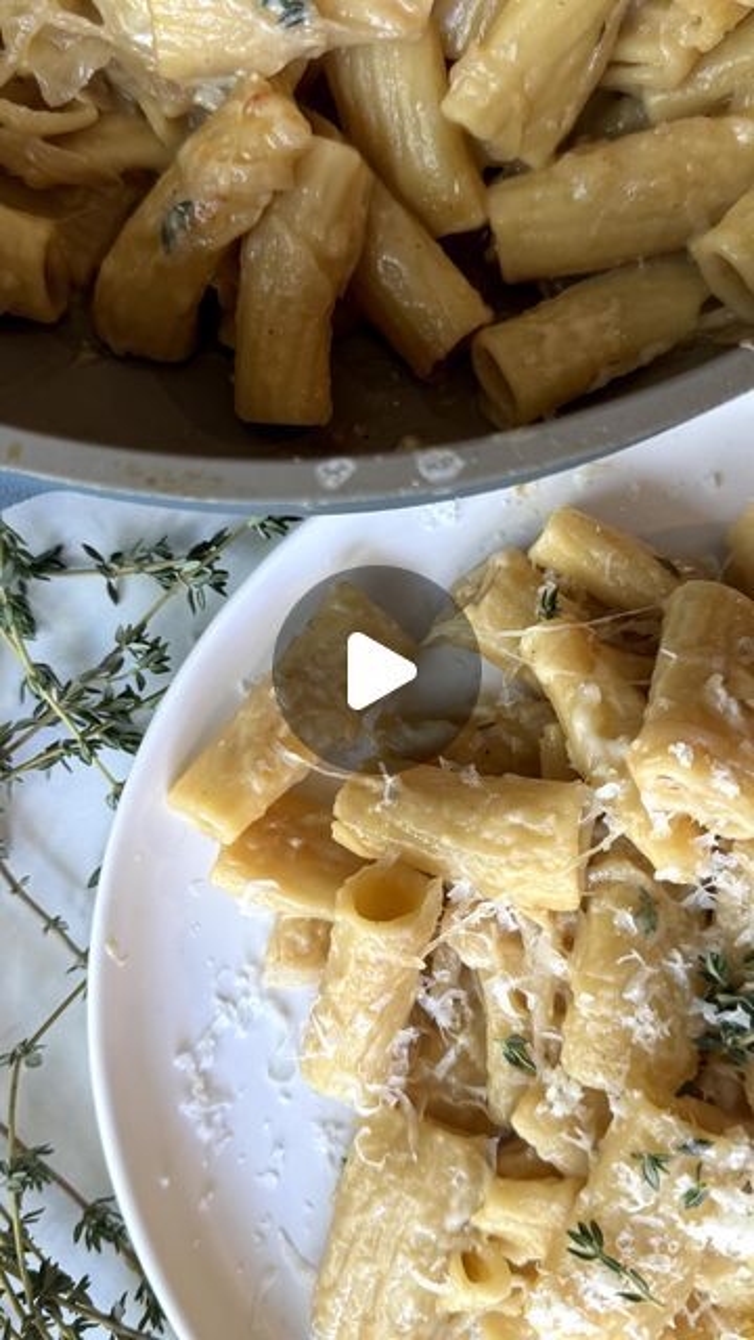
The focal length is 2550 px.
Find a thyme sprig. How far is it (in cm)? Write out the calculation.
Pixel: (616, 1267)
Opposite edges: (570, 1230), (660, 1305)
Apparent size = √((660 − 570)² + (1305 − 1230)²) = 117 px
Real size ≈ 2.0 cm
Distance = focal length × real size / apparent size = 2550 × 2.0 / 117 = 43.6 cm
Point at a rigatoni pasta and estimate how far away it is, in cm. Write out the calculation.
Pixel: (298, 287)
Opposite edges: (267, 421), (334, 141)
Apparent size = √((334 − 267)² + (421 − 141)²) = 288 px
Real size ≈ 4.4 cm
Distance = focal length × real size / apparent size = 2550 × 4.4 / 288 = 39.0 cm
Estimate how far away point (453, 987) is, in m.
0.47
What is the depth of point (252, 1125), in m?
0.48
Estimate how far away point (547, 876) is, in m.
0.44
